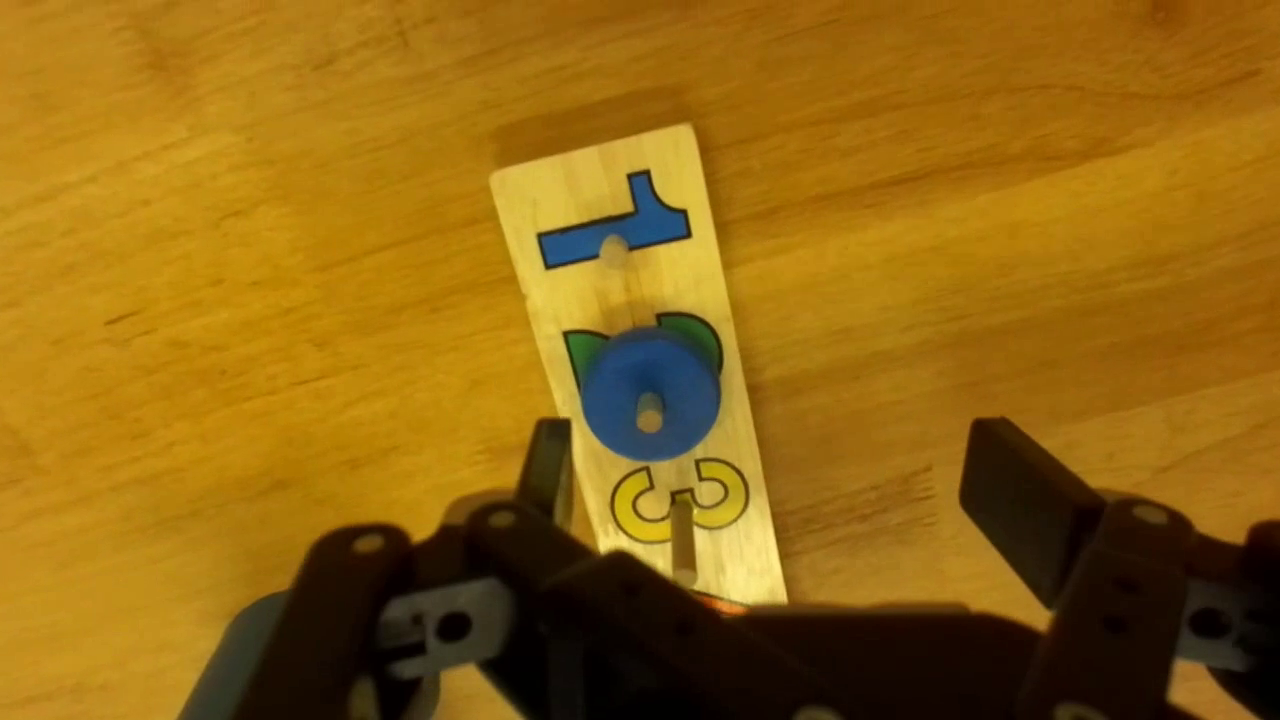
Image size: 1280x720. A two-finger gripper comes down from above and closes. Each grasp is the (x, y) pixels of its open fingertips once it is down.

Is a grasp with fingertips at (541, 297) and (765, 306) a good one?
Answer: No

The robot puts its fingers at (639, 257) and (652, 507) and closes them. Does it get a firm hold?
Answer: Yes

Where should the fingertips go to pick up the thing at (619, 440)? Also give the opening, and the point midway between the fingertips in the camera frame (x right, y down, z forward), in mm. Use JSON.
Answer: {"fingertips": [[545, 389], [759, 391]], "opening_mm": 61, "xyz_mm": [3, 8, 208]}

